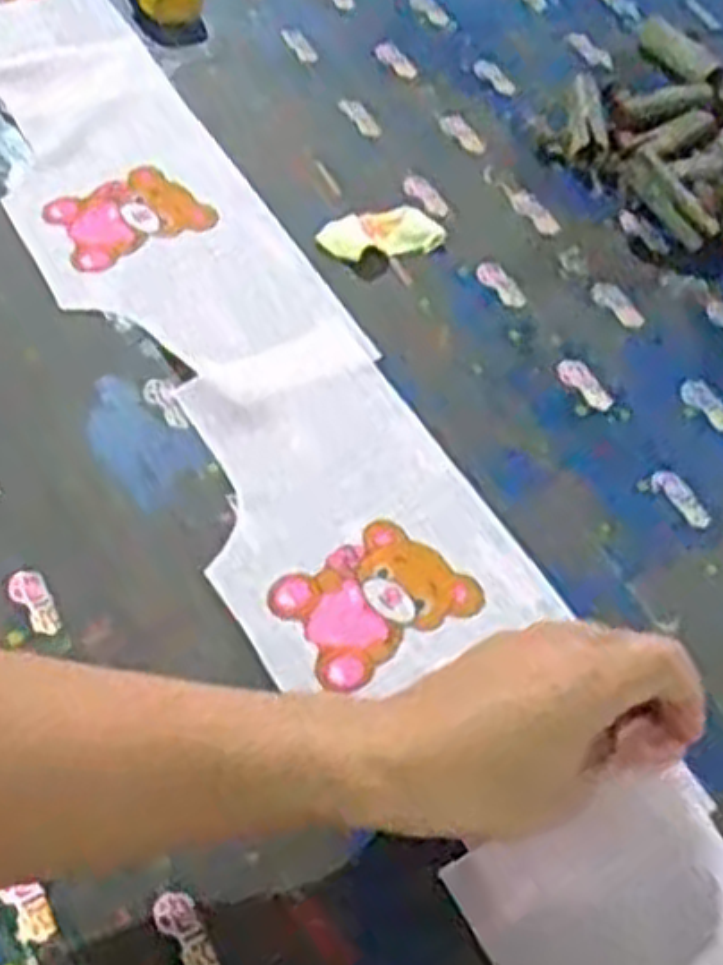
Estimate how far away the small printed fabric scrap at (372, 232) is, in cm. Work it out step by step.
Endpoints: (316, 246), (444, 227)
Real size ≈ 7.3 cm
Apparent size = sqrt((444 - 316)^2 + (246 - 227)^2) = 129 px
Focal length ≈ 1270 px
Depth = focal length * real size / apparent size = 1270 * 7.3 / 129 = 71.9 cm
